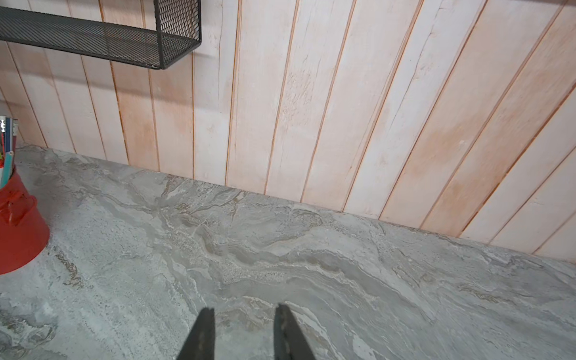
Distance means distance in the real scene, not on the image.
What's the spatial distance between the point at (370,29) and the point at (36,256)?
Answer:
543mm
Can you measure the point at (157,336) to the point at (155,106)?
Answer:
332mm
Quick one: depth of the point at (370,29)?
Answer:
358mm
